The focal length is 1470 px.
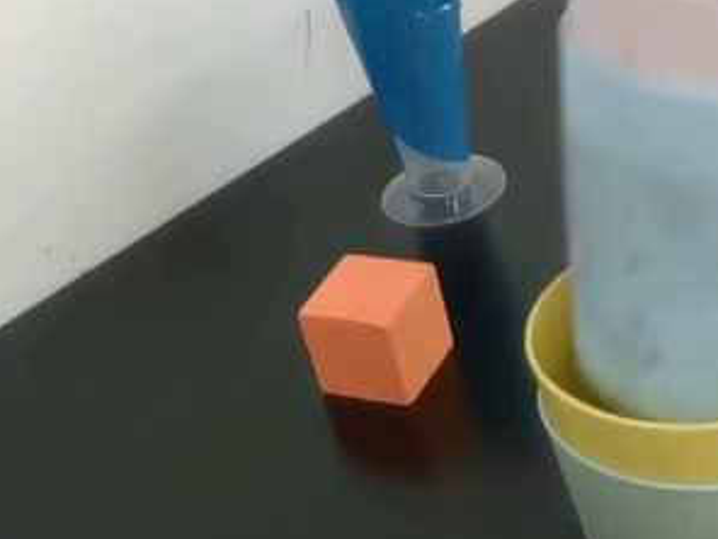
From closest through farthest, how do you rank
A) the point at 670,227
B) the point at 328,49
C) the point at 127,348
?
the point at 670,227, the point at 127,348, the point at 328,49

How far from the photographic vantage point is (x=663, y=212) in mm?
284

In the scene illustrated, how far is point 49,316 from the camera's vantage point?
615 millimetres

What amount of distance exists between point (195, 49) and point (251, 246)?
3.47 inches

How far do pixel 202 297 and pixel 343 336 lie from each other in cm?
11.7

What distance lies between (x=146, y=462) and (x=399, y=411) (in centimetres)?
9.1

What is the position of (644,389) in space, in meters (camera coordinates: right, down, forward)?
(0.059, 0.025, 0.316)

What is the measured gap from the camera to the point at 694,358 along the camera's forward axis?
304mm

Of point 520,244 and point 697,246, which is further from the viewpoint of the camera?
point 520,244

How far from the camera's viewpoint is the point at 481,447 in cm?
47.7

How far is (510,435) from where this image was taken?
18.84 inches

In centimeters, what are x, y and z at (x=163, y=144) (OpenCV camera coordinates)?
(-8.4, -5.4, 63.8)

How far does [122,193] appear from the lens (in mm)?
633

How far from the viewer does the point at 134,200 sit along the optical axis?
0.639 m

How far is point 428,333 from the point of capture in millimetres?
507

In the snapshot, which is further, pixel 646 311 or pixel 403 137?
pixel 403 137

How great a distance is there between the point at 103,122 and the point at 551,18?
0.238 metres

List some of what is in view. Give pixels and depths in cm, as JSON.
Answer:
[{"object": "orange cube", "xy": [379, 326], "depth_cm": 48.3}, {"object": "dark-blue cone cup", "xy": [408, 10], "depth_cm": 54.6}]
